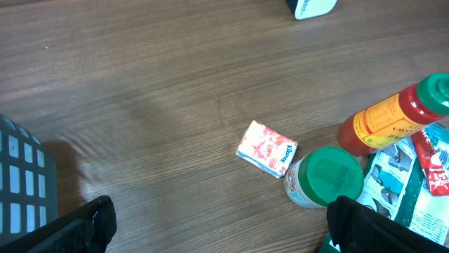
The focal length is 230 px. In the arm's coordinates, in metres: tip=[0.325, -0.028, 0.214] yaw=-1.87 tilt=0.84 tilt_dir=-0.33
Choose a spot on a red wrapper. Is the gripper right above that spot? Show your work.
Red wrapper: at (428, 155)
Going straight down, the gripper lands at: (216, 214)
Gap right in the image ≈ 0.307 m
Gap up in the image ≈ 0.084 m
Image right, in the arm's axes = (cos(yaw), sin(yaw)) = (cos(-1.87), sin(-1.87)) = (-0.295, -0.956)
Image up, in the arm's axes = (-sin(yaw), cos(yaw)) = (0.956, -0.295)
Move = gap right × image right + gap up × image up = 0.307 × (-0.295, -0.956) + 0.084 × (0.956, -0.295) = (-0.010, -0.318) m
New position = tip + move = (0.325, -0.028) + (-0.010, -0.318) = (0.315, -0.346) m
Distance to move = √((-0.010)² + (-0.318)²) = 0.318 m
Lined up (within 0.02 m)? 0.318 ≥ 0.02, so no
